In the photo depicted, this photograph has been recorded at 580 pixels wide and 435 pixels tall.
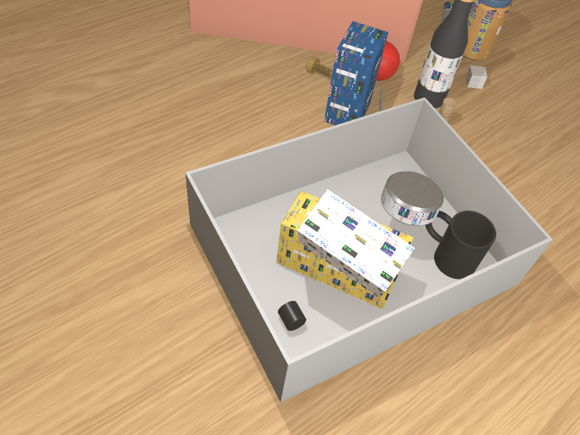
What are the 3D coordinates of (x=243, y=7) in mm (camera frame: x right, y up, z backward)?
(-86, 394, -1097)

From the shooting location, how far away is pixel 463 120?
3.511ft

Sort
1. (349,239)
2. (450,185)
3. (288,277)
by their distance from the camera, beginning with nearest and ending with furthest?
(349,239) < (288,277) < (450,185)

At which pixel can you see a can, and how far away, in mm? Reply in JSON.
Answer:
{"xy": [412, 198], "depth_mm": 804}

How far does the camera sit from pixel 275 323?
2.595ft

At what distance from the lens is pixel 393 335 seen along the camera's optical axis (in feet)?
2.44

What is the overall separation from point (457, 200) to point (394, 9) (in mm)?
388

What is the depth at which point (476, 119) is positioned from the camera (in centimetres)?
107.5

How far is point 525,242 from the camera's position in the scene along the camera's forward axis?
811 mm

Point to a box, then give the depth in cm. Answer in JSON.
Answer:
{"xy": [354, 243], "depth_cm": 70.3}

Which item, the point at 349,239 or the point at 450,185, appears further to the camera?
the point at 450,185

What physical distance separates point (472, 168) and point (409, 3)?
37.0 cm

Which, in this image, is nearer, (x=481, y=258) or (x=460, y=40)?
(x=481, y=258)

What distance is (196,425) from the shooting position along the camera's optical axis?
705mm

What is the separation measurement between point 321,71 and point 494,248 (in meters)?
0.46

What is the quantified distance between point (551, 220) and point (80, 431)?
76.1 cm

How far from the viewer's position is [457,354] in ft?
2.58

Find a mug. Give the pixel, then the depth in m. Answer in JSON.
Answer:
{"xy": [457, 252], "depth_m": 0.812}

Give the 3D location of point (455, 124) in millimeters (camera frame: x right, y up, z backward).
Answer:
(304, 171, -1061)

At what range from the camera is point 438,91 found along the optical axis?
1050 millimetres

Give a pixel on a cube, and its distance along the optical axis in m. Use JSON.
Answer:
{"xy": [475, 77], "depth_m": 1.107}
